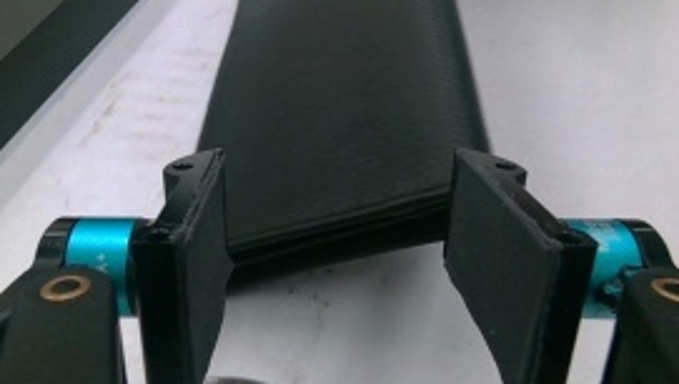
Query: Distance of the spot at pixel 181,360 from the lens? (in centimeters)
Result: About 7.9 centimeters.
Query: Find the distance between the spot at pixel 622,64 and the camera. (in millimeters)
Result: About 230 millimeters.
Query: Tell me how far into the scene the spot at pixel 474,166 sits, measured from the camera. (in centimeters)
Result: About 10.0 centimeters.
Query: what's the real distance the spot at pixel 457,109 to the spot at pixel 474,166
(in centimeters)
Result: About 5.9 centimeters.
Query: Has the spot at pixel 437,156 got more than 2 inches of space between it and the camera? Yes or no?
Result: Yes.
